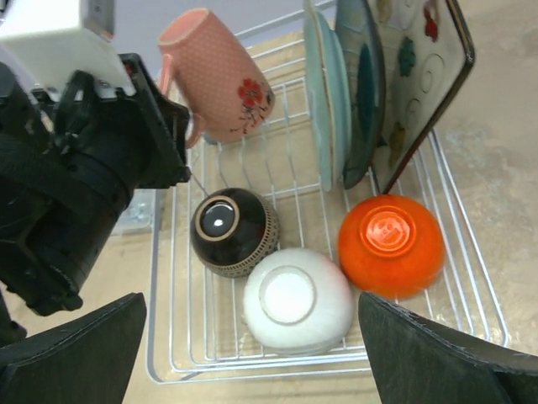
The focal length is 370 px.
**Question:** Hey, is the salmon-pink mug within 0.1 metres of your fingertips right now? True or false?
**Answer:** False.

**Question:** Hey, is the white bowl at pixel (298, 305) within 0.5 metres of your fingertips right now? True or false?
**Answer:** True.

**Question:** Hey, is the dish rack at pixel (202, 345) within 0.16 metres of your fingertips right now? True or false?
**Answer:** False.

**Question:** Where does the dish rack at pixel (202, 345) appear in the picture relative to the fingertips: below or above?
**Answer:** Below.

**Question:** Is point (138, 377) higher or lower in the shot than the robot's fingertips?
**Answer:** Lower.

